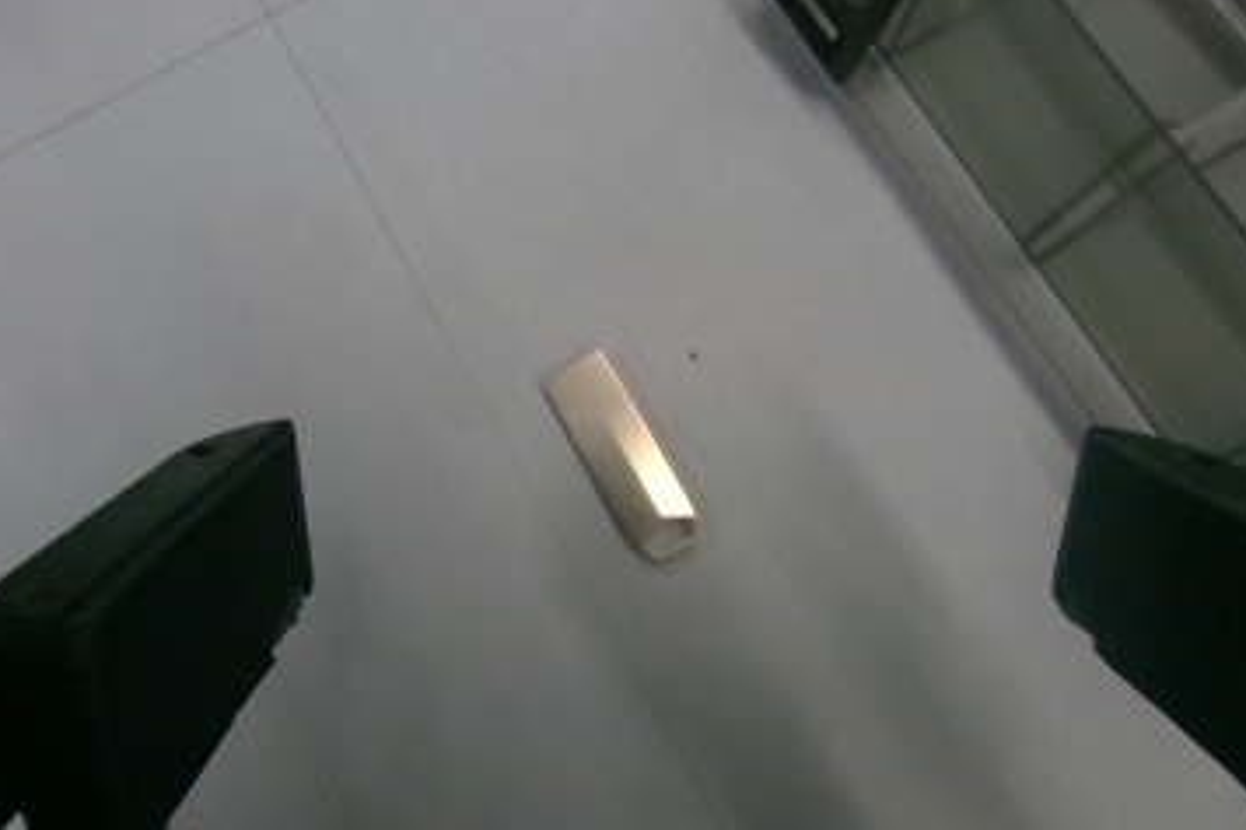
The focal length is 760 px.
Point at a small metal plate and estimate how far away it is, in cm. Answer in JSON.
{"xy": [631, 471], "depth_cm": 13.5}
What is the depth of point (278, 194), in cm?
15.1
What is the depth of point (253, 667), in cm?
7.8
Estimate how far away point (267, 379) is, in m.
0.144
